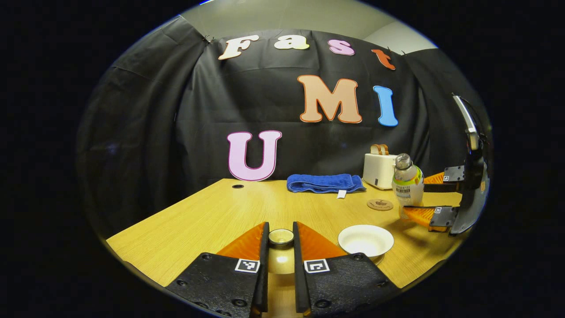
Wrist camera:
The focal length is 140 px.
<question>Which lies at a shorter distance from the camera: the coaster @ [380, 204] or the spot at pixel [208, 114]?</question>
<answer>The coaster @ [380, 204] is in front.</answer>
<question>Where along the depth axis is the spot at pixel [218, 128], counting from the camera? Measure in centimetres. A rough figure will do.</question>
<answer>That's 74 centimetres.</answer>
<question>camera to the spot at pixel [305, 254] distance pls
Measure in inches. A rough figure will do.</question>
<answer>3 inches from the camera.</answer>
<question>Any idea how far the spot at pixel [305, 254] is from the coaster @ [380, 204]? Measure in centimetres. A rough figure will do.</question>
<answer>Best guess: 38 centimetres.</answer>
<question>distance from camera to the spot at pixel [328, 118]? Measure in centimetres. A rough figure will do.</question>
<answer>Around 67 centimetres.</answer>
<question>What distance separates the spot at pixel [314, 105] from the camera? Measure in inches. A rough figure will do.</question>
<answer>The camera is 26 inches from the spot at pixel [314, 105].</answer>
